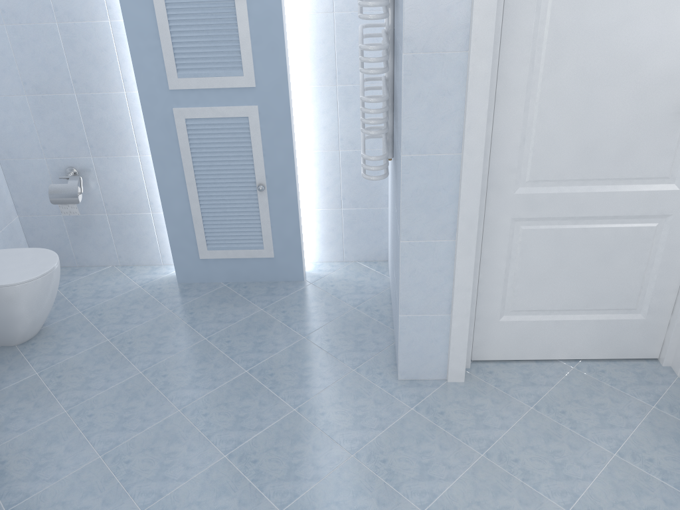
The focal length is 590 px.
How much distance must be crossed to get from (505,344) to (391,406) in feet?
1.88

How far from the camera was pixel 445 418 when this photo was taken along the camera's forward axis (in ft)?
7.53

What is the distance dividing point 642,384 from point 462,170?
4.05ft

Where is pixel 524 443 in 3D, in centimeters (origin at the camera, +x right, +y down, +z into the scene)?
(68, 70, 217)

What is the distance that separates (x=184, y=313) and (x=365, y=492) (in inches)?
55.3

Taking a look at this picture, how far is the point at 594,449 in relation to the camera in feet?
7.02

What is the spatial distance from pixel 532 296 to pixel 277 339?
1163 mm

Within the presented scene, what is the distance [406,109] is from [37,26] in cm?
196

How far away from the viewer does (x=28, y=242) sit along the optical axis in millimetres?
3374

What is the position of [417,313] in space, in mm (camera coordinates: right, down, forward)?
(305, 232, 2324)

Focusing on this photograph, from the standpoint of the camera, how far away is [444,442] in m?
2.19

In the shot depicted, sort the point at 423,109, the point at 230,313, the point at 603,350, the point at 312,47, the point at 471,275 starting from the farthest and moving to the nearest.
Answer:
the point at 230,313 > the point at 312,47 > the point at 603,350 > the point at 471,275 > the point at 423,109

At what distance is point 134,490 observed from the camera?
206cm

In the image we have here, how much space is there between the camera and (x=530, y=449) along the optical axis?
2148mm

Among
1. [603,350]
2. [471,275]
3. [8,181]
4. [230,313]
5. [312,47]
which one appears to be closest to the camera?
[471,275]

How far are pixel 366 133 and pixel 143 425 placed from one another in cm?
143

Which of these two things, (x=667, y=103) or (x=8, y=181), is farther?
(x=8, y=181)

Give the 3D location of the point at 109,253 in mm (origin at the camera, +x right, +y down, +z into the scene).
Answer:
(-1330, -10, 3394)

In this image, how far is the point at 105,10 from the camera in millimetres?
2741

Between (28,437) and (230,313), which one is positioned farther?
(230,313)

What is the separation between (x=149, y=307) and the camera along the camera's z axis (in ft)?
9.99

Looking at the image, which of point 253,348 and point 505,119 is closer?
point 505,119

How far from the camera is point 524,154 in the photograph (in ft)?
6.93
